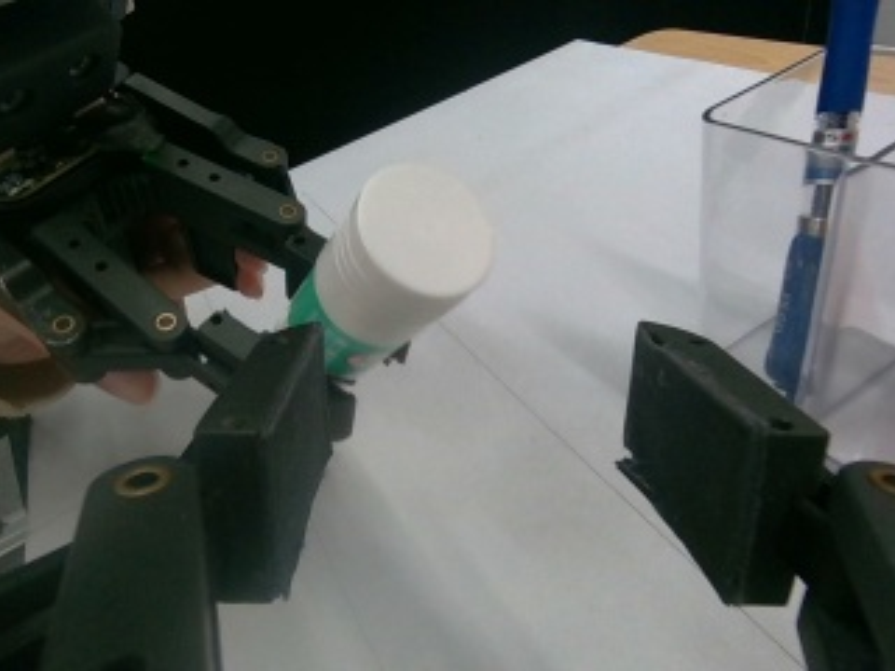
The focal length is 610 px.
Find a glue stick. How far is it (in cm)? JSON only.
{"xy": [401, 264], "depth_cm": 11.8}
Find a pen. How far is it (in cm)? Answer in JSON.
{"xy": [784, 359], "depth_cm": 18.6}
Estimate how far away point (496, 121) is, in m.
0.457
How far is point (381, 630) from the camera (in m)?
0.185
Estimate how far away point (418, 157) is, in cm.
44.3
